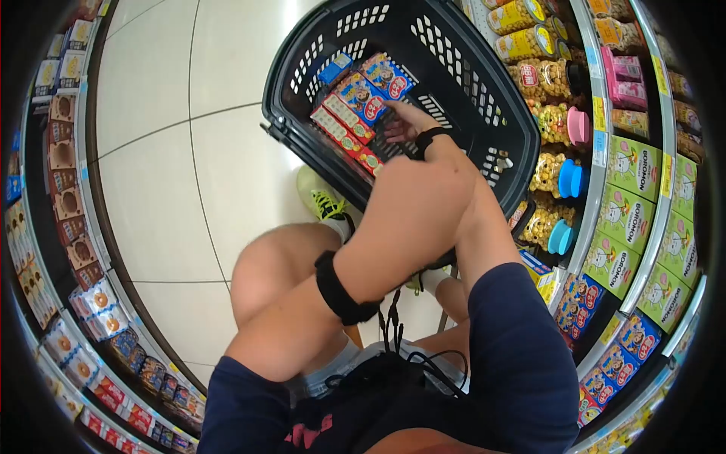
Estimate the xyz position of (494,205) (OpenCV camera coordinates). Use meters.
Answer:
(0.180, -0.015, 0.270)

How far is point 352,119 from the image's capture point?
1.719 ft

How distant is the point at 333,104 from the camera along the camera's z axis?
50.8 cm

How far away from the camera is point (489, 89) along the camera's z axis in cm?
35.4

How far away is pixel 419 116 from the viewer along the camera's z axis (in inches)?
16.29

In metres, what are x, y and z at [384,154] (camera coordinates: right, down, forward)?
(0.075, -0.183, 0.658)

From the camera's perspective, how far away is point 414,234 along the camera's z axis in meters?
0.172

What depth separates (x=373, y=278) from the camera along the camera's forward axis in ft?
0.565

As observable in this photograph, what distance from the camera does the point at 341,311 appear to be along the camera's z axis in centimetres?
18.4

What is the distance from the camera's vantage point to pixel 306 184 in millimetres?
661

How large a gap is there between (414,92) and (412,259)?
59.1 cm

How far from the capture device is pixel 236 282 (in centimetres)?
26.1

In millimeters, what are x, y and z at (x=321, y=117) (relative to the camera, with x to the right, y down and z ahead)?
(-88, -237, 514)
